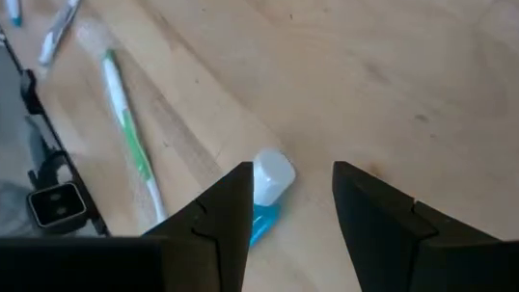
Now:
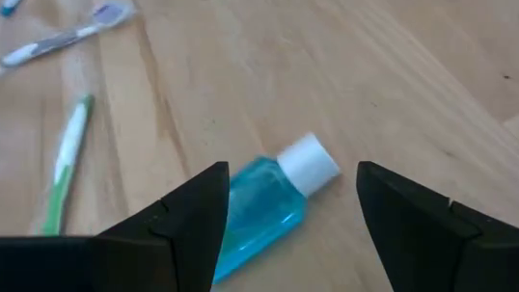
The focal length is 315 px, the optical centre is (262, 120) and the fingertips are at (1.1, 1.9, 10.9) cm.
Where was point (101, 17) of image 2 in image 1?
out of view
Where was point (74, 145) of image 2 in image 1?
[120, 91]
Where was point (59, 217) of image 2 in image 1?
[140, 147]
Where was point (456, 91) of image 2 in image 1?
out of view
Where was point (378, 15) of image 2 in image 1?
out of view
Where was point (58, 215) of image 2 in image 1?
[138, 146]
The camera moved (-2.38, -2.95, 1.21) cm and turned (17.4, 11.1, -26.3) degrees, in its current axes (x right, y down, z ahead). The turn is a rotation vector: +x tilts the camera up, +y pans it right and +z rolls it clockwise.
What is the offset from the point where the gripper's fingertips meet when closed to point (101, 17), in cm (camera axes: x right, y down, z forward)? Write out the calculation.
Match in image 1: out of view, so can't triangulate
Depth ~ 26.8 cm
Right of the camera ~ -13.9 cm
Down from the camera ~ -8.8 cm
From the fingertips = (right, down, depth) - fingertips = (-13.9, -8.8, 26.8) - (1.1, 1.9, 10.9) = (-15.0, -10.7, 15.9) cm
Is that point where the fingertips would close? no
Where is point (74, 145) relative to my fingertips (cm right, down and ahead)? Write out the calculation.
Match in image 1: (120, 91)
Lens distortion: small
With the camera's turn undone = (120, 91) rotated by (-17.4, -11.1, 26.3) degrees = (52, 105)
Parallax in y = 105 - 145 = -40 px
Pixels from centre = 105 - 120 = -15 px
Depth = (focal length * move down - pixels from centre * move ahead) / parallax = (315 * (-2.95) - (-15) * 1.21) / (-40) = (-929.25 - (-18.15)) / (-40) = -911.1 / (-40) = 22.8 cm
Right of the camera ~ -13.8 cm
Down from the camera ~ 1.8 cm
From the fingertips = (right, down, depth) - fingertips = (-13.8, 1.8, 22.8) - (1.1, 1.9, 10.9) = (-14.9, -0.1, 11.9) cm
Is that point where the fingertips would close? no
